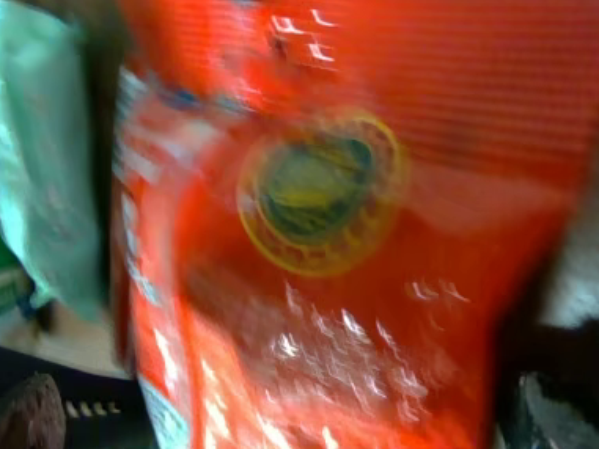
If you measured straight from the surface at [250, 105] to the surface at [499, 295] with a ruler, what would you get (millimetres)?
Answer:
approx. 60 millimetres
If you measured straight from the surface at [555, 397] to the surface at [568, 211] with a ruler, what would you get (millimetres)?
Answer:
approx. 30 millimetres
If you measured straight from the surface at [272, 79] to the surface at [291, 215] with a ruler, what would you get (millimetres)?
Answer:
approx. 28 millimetres
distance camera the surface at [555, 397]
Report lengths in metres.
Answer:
approx. 0.081 metres
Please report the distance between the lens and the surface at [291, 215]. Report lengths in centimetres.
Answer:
approx. 9.5 centimetres
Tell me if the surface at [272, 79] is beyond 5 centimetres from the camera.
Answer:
yes
